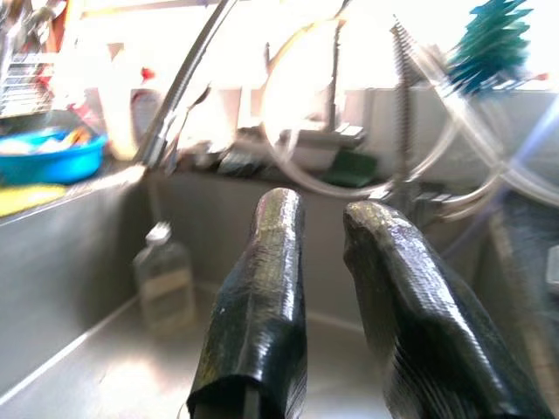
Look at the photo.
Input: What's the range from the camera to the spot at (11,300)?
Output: Around 42.9 cm.
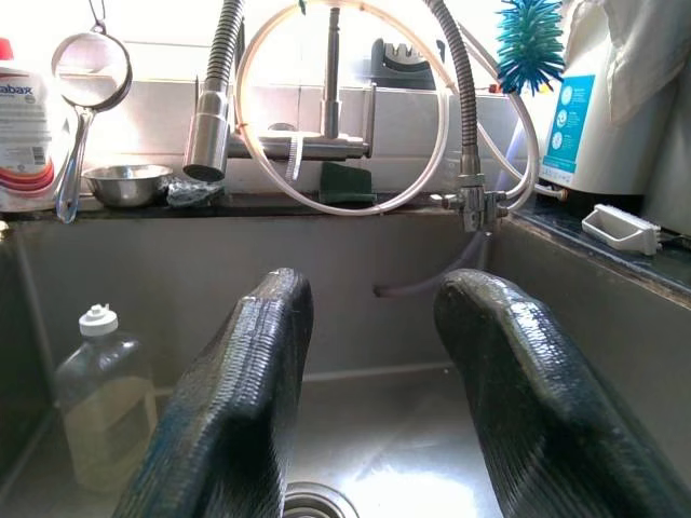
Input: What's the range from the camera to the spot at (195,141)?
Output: Around 24.5 cm.
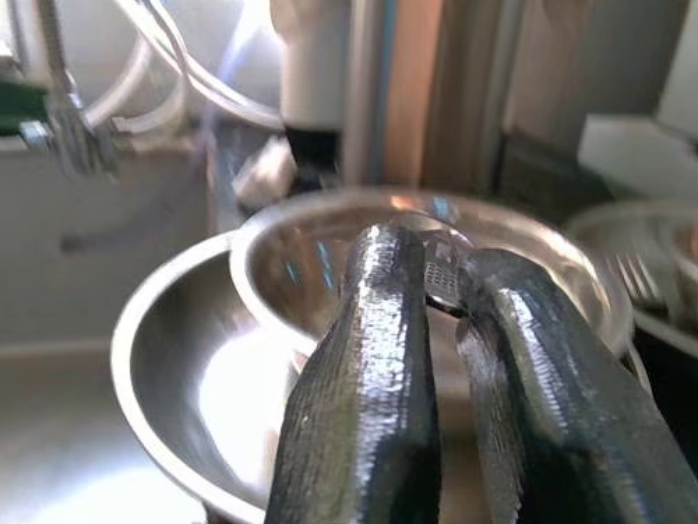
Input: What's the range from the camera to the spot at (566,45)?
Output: Around 50.6 cm.
